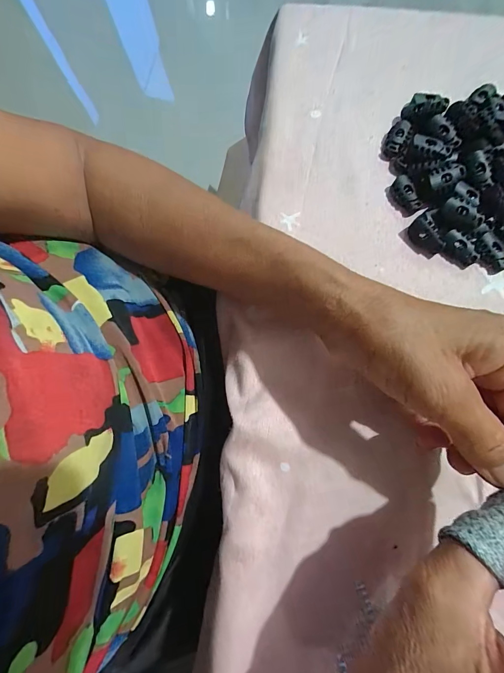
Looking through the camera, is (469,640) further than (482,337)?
No

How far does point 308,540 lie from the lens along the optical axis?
196 millimetres

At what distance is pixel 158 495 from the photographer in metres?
0.197

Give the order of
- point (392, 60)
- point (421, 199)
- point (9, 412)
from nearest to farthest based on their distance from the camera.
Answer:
1. point (9, 412)
2. point (421, 199)
3. point (392, 60)

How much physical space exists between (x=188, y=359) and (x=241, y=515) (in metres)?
0.108

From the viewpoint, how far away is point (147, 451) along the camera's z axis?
0.190m

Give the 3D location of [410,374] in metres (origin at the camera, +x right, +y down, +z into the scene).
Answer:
(0.071, 0.017, 0.140)

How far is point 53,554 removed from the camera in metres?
0.120

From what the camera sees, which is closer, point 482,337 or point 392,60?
point 482,337

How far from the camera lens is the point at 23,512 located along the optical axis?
0.108 m

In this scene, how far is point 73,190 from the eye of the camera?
194 mm

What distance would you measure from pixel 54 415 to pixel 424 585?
0.164m

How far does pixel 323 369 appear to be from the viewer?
0.703 ft

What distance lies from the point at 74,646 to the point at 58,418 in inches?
4.02

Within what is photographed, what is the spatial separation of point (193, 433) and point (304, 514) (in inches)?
3.55

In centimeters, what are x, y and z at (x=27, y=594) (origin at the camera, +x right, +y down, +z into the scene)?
(-7.9, 9.1, 11.1)

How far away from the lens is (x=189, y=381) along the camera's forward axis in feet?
0.751

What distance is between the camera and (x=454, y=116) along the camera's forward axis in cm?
23.5

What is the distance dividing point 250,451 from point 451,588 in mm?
115

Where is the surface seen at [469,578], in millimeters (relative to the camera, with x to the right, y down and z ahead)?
(87, 97, 125)

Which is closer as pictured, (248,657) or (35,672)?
(35,672)

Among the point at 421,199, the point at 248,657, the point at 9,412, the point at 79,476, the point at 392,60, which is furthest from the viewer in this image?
the point at 392,60

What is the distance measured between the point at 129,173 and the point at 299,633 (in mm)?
302
